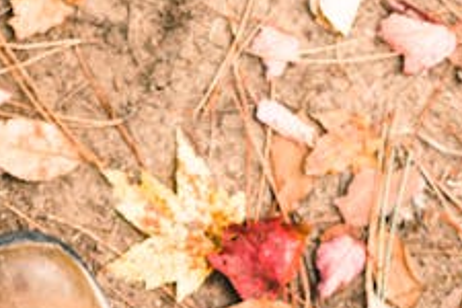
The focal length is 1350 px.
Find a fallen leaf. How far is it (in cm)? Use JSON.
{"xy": [175, 222], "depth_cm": 68.7}
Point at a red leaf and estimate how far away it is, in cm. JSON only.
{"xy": [259, 257], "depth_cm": 68.4}
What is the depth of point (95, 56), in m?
0.686
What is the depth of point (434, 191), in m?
0.702
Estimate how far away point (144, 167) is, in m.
0.685
